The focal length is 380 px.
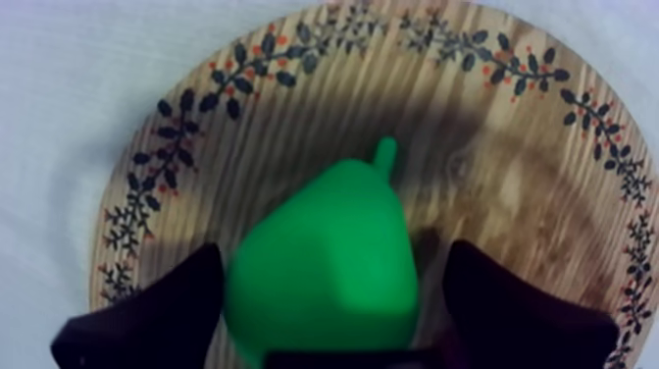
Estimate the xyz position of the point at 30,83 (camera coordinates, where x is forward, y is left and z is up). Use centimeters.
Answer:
(16.5, 17.5, 6.0)

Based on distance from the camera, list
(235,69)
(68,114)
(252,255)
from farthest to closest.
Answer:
(68,114) → (235,69) → (252,255)

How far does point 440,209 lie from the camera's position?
0.536ft

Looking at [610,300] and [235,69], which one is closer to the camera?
[235,69]

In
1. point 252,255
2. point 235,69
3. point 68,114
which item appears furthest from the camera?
point 68,114

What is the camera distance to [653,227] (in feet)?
0.51

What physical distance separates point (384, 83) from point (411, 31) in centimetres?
2.5

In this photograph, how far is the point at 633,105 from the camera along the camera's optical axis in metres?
0.16

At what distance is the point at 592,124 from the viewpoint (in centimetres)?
14.9

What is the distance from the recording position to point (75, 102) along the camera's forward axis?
16.6cm

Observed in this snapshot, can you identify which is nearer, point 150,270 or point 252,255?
point 252,255

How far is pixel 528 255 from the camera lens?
167mm

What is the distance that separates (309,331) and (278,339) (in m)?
0.01

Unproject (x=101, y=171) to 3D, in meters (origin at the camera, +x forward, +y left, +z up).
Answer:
(0.170, 0.118, 0.008)

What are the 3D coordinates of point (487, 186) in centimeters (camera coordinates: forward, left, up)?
(16.1, -7.1, 0.0)

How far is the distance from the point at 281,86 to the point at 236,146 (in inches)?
1.19

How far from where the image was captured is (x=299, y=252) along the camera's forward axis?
111mm

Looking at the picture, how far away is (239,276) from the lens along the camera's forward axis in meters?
0.12

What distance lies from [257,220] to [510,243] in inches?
4.66

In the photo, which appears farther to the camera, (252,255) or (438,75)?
(438,75)

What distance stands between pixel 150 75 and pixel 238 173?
70mm

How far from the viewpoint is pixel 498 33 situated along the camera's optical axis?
141 millimetres

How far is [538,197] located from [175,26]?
19.2 cm
